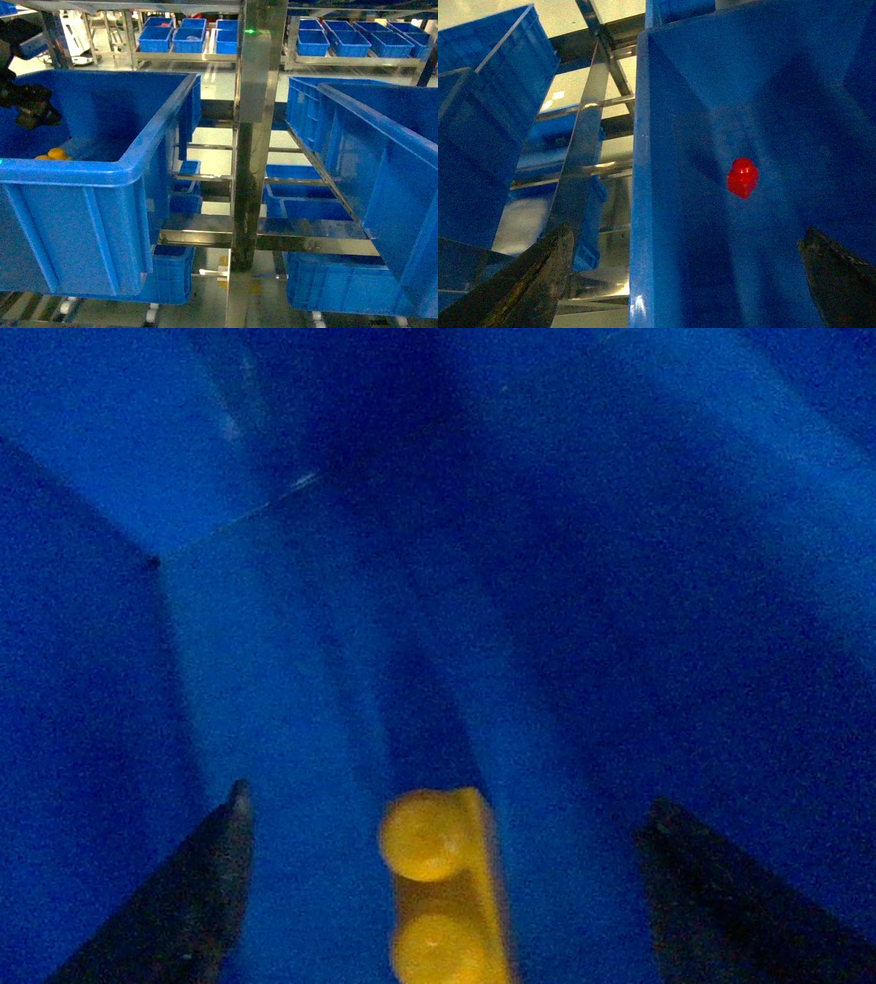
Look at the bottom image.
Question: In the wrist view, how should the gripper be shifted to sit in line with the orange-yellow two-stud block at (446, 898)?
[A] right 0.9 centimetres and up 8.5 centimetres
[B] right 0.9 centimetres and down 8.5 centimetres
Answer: B

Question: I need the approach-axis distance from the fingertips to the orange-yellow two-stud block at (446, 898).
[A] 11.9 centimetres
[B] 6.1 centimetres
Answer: B

